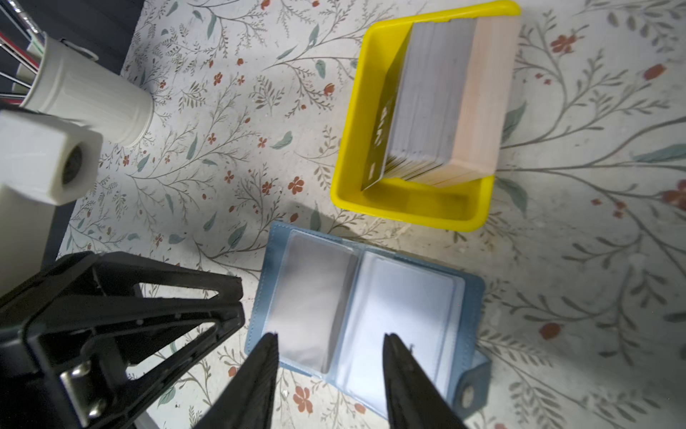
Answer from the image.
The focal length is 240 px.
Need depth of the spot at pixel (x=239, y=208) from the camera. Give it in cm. about 25.9 cm
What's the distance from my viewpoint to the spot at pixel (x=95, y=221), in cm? about 39.0 cm
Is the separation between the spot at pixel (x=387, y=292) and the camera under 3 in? no
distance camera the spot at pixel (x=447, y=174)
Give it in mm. about 147 mm
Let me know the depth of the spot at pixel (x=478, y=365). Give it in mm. about 136 mm
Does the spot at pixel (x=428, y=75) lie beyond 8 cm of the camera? yes
